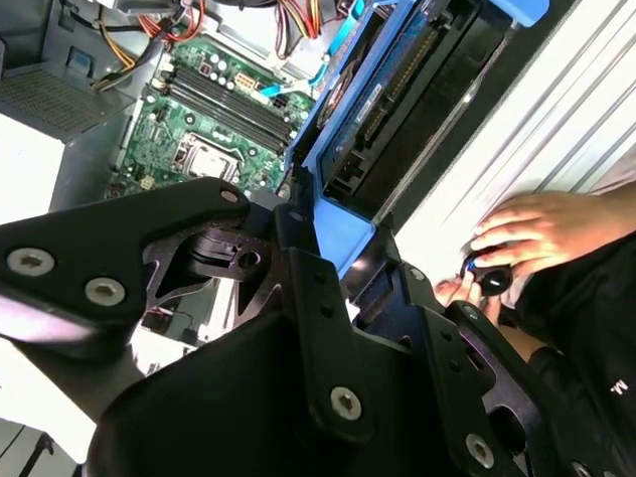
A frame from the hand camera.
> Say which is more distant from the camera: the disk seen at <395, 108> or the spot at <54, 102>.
spot at <54, 102>
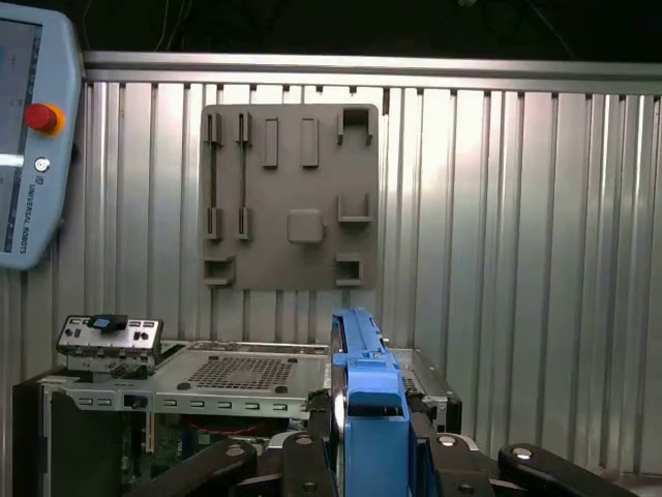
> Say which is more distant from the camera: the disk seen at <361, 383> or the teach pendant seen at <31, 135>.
teach pendant
